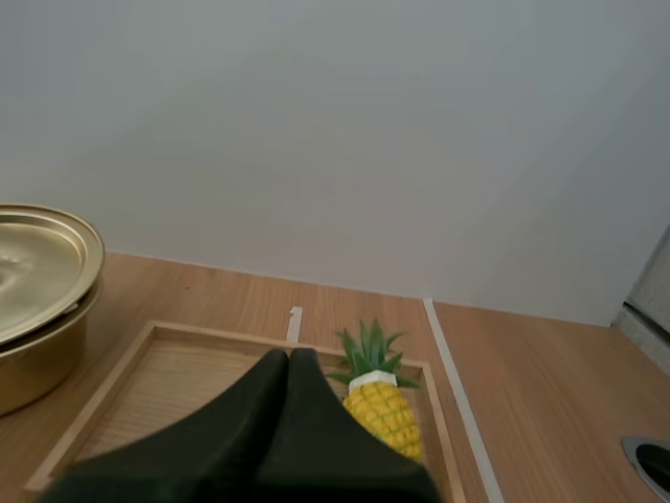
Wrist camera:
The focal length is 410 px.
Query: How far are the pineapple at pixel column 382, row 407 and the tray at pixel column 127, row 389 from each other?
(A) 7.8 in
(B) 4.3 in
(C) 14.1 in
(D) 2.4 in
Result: (A) 7.8 in
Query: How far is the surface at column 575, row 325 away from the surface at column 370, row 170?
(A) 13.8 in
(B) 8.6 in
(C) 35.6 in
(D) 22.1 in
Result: (A) 13.8 in
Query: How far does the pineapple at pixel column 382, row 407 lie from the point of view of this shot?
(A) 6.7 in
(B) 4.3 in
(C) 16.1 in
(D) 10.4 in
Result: (D) 10.4 in
